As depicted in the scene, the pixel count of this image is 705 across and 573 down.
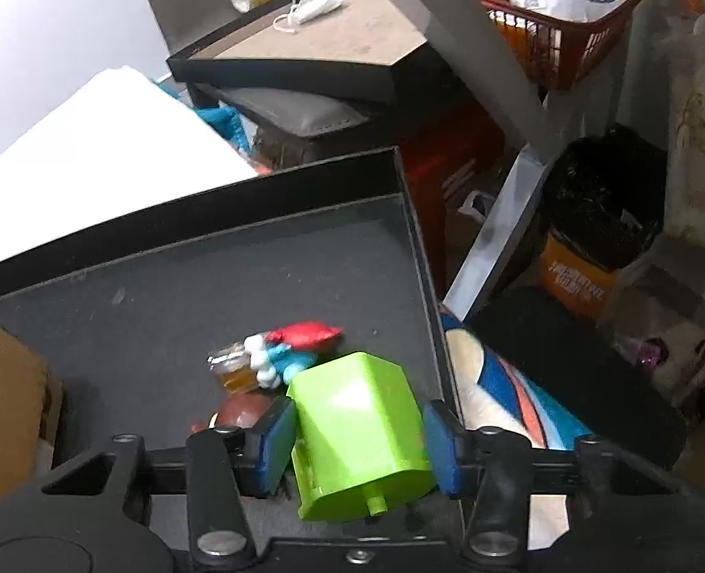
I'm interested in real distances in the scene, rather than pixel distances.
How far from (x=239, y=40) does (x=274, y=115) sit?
0.829 feet

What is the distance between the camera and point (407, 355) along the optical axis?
0.21 metres

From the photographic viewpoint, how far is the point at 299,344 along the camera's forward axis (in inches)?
7.62

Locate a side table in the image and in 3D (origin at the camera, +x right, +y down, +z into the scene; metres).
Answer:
(347,31), at (-0.007, -0.307, 0.499)

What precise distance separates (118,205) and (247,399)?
24.3 centimetres

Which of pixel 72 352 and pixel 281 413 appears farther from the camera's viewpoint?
pixel 72 352

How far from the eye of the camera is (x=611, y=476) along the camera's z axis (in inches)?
2.89

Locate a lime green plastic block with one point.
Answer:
[353,417]

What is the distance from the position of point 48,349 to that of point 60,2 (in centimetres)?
140.1

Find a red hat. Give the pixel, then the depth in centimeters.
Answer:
[308, 336], 19.5 centimeters

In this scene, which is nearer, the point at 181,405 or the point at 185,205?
the point at 181,405

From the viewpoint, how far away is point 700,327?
0.63 meters

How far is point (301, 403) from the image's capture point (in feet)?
0.48

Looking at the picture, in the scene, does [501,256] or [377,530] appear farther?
[501,256]

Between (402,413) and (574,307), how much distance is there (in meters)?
0.54

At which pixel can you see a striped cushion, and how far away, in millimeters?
[496, 386], 198 millimeters

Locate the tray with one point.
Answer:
(160, 286)

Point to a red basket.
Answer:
(552, 25)

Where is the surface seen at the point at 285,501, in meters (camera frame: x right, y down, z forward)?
(-0.029, 0.091, 0.182)

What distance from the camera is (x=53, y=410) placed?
0.718 feet

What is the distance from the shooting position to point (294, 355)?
19.6 cm

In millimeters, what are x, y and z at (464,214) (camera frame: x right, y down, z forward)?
(148, -96, 598)

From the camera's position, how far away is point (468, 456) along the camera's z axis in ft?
0.30
